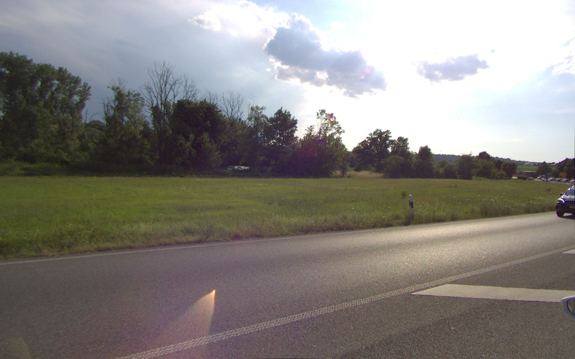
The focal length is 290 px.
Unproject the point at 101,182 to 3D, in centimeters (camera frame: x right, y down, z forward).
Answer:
(-1608, 6, 2522)

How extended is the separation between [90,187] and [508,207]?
2585 cm

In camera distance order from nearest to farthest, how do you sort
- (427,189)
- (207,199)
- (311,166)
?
(207,199) → (427,189) → (311,166)

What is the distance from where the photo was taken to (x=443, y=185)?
30.1 metres

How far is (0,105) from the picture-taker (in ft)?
113

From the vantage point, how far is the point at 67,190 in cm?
1896

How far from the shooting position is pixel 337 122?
60.4m

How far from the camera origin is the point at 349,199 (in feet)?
57.9

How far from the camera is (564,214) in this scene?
1430cm

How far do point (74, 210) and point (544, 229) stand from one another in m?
16.3

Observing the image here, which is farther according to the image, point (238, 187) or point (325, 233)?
point (238, 187)

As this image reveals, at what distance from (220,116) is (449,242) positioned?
166ft

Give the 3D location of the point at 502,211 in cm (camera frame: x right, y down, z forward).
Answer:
(1094, 147, 1517)

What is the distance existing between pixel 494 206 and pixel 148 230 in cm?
1645

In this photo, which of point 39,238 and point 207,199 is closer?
point 39,238

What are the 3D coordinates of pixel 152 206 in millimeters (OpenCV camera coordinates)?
(-6010, 1057, 12928)

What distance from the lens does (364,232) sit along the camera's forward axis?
814cm

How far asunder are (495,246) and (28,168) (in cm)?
4185

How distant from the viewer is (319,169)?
6048 centimetres

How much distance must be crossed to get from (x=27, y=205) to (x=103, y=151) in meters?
27.9

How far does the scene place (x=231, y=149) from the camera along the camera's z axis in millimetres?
69346

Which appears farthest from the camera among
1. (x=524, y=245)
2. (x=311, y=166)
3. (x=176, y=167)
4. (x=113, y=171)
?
(x=311, y=166)

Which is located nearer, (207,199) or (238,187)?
(207,199)
